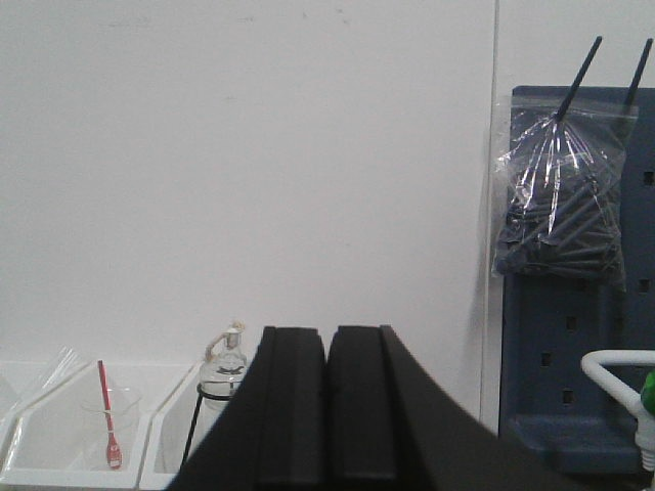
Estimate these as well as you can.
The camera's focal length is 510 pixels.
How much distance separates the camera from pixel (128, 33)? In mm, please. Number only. 761
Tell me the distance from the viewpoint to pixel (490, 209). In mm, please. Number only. 779
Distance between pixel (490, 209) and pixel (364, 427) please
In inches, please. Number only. 29.2
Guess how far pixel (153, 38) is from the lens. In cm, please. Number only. 76.2
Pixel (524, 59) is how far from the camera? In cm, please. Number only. 76.7
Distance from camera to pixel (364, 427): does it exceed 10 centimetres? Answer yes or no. No
